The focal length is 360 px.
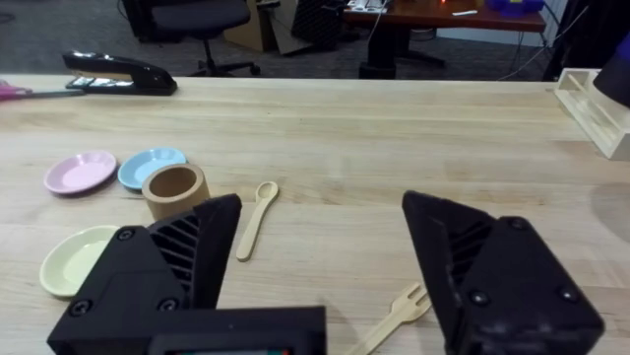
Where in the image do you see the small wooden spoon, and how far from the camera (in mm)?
(255, 219), 381 mm

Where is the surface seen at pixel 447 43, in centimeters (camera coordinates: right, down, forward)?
(104.2, -104.4, 292.6)

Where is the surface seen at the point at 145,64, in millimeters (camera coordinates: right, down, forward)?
(-290, -180, 600)

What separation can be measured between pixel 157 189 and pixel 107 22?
4074 millimetres

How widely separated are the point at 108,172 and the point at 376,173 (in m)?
0.325

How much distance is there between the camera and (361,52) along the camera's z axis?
294.0 centimetres

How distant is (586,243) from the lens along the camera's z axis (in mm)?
355

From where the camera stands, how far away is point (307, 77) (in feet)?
8.618

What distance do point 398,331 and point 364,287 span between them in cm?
4.7

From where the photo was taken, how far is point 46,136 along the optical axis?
51.5 centimetres

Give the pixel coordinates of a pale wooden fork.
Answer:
(400, 315)

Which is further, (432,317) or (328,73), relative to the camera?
(328,73)

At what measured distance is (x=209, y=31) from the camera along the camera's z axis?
196.5cm

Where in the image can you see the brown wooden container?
(176, 189)

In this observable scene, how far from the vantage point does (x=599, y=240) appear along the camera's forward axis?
35.8 cm

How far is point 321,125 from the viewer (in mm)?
525

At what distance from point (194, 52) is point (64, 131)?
270.0cm

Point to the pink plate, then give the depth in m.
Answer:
[80,172], 0.446 m

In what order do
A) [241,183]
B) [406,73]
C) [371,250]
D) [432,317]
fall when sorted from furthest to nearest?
[406,73], [241,183], [371,250], [432,317]

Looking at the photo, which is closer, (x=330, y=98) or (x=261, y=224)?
(x=261, y=224)

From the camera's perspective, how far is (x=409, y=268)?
1.103ft
